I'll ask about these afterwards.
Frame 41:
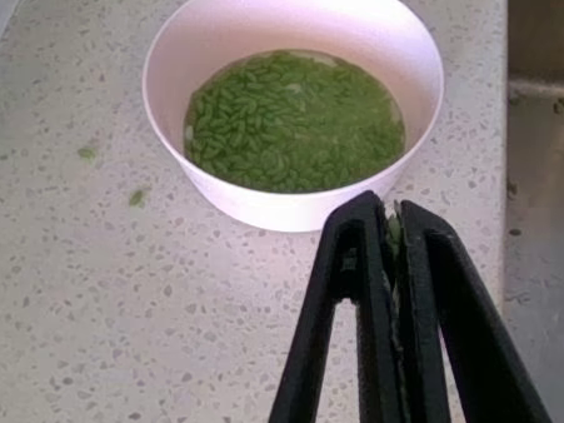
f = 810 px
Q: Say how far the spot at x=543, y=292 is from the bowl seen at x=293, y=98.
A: 0.241 m
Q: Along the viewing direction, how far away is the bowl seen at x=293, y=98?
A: 0.337 m
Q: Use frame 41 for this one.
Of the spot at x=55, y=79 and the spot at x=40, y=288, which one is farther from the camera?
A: the spot at x=55, y=79
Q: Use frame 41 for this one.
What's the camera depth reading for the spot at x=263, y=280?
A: 0.304 m
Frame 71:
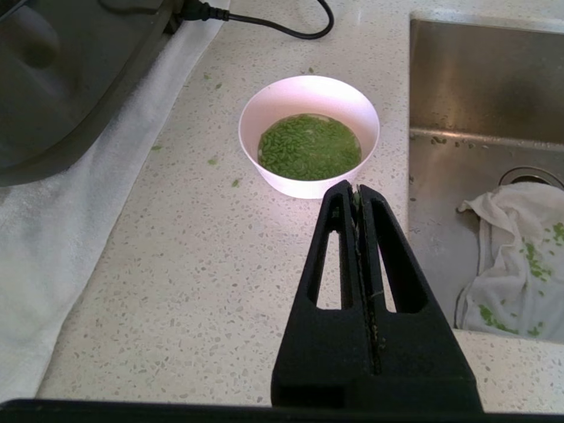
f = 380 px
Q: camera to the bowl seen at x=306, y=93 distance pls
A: 0.337 m
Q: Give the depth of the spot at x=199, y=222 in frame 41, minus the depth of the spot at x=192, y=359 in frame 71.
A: 0.061 m
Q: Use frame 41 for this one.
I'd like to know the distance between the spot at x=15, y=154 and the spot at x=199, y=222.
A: 0.085 m
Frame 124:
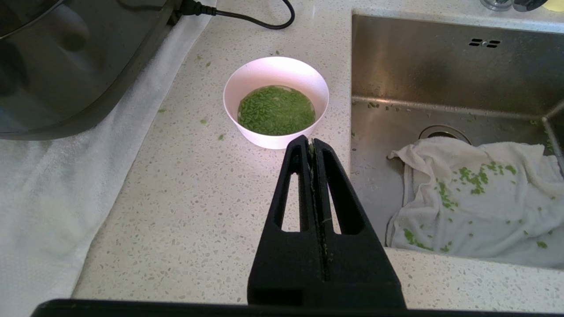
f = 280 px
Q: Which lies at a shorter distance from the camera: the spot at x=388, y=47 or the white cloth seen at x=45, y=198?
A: the white cloth seen at x=45, y=198
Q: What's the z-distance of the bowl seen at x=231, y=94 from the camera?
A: 0.314 m
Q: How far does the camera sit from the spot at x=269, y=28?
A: 0.417 m
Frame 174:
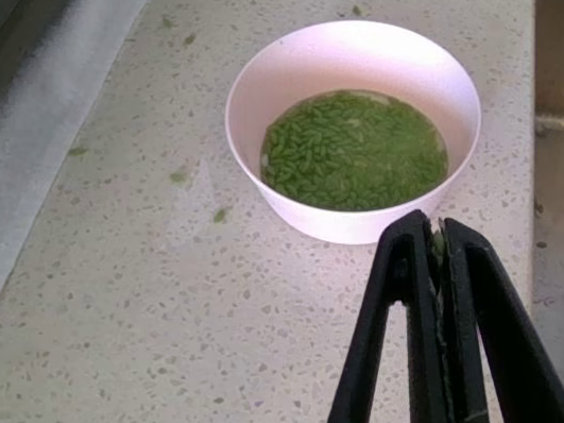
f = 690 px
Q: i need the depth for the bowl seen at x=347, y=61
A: 0.345 m
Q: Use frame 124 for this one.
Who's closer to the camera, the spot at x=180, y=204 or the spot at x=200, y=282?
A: the spot at x=200, y=282
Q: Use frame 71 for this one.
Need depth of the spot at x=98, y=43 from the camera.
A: 0.269 m
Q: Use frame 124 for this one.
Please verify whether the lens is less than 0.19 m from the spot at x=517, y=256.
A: no
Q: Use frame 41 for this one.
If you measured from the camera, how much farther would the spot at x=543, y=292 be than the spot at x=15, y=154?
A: 0.152 m
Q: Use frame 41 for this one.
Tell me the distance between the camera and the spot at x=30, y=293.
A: 0.305 m
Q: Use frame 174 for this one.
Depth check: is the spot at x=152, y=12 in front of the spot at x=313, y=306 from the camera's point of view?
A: no
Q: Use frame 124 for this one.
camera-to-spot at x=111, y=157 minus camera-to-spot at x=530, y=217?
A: -0.150 m
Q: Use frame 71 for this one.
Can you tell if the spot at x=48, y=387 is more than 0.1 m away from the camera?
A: yes
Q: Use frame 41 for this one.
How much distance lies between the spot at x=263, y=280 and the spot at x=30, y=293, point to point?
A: 0.087 m
